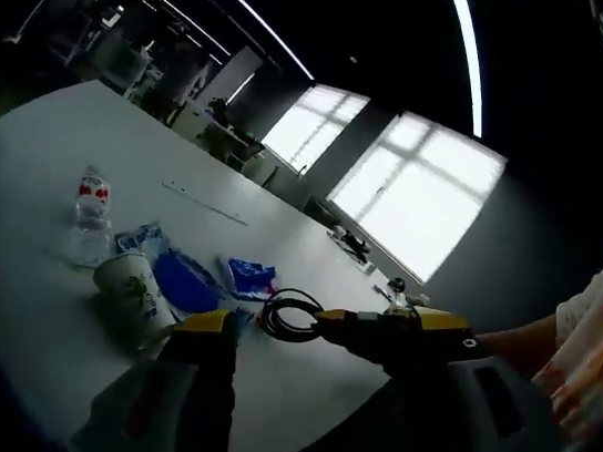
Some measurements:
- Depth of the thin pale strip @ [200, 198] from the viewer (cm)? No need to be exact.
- It's roughly 59 cm from the lens.
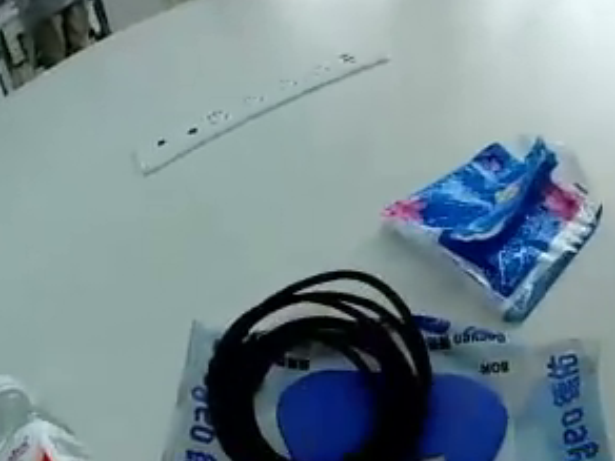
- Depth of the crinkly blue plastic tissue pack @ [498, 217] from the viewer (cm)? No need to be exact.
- It's roughly 25 cm from the lens.
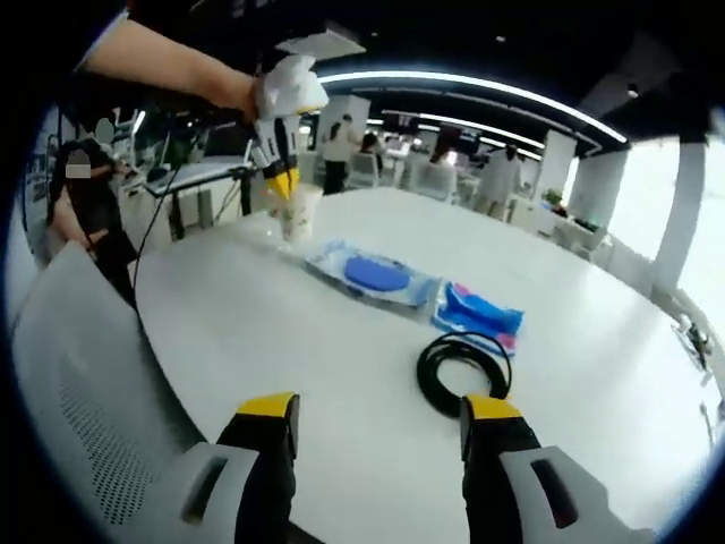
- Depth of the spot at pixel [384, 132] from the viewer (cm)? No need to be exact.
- It's roughly 306 cm from the lens.
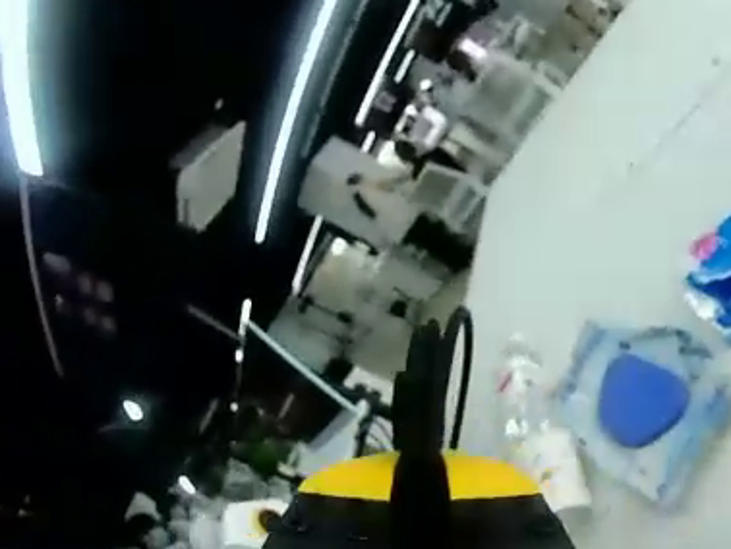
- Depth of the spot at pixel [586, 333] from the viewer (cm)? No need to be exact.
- It's roughly 37 cm from the lens.
